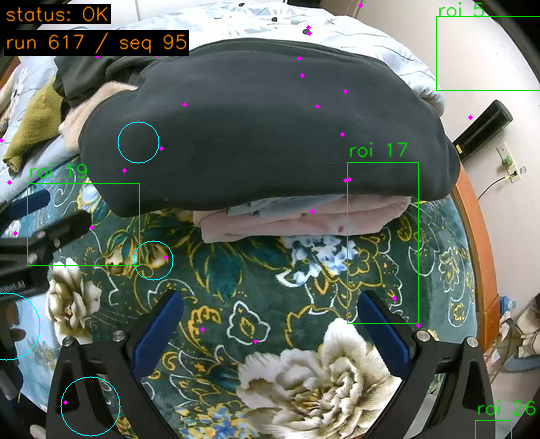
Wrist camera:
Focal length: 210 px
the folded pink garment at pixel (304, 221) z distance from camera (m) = 0.23
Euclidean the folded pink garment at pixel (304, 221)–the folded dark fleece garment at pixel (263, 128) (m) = 0.13
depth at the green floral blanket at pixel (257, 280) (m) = 0.23
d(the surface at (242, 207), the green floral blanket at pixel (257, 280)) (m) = 0.09
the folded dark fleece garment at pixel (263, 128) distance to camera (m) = 0.12
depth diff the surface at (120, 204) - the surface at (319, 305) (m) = -0.09
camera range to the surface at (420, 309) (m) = 0.22
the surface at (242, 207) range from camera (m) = 0.19
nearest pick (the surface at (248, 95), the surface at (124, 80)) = surface at (248, 95)
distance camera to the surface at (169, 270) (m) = 0.22
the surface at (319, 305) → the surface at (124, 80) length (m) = 0.46
